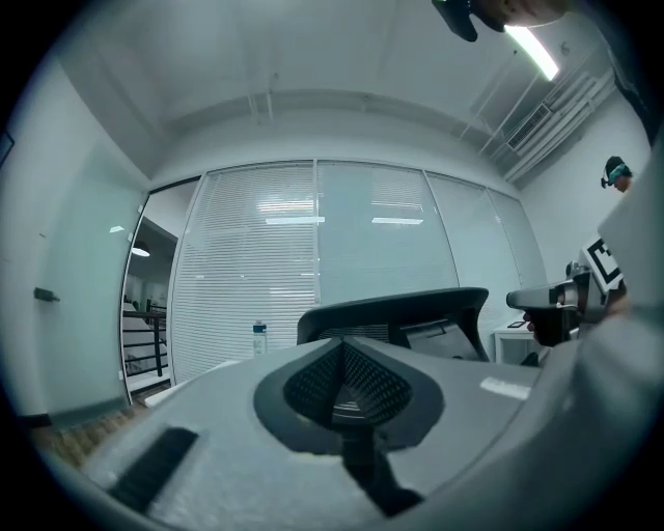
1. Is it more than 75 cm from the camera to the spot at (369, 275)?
Yep
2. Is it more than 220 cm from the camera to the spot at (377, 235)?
Nope
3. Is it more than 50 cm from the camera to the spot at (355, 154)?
Yep
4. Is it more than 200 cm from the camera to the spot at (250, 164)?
Nope
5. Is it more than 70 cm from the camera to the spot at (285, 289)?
Yep
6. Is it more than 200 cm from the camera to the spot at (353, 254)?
Nope
